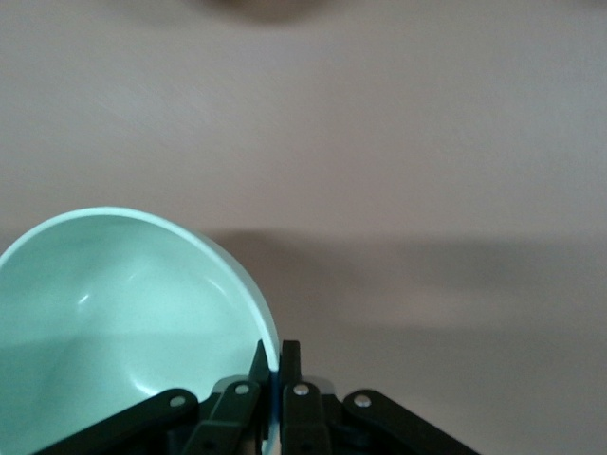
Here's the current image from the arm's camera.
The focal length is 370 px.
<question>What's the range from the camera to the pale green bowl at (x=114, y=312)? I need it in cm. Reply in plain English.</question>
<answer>From where the picture was taken, the pale green bowl at (x=114, y=312) is about 18.4 cm away.</answer>
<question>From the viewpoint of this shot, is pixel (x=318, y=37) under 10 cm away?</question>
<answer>no</answer>
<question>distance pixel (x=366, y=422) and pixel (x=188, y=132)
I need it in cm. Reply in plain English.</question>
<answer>Between pixel (x=366, y=422) and pixel (x=188, y=132), the distance is 18.7 cm.</answer>
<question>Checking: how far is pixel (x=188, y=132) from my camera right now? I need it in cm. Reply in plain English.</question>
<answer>Measured from the camera, pixel (x=188, y=132) is 22.2 cm away.</answer>
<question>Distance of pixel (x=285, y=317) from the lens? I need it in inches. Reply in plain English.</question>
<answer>The depth of pixel (x=285, y=317) is 9.2 in.</answer>
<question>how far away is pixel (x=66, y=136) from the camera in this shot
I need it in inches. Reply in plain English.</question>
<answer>Pixel (x=66, y=136) sits 8.9 in from the camera.</answer>
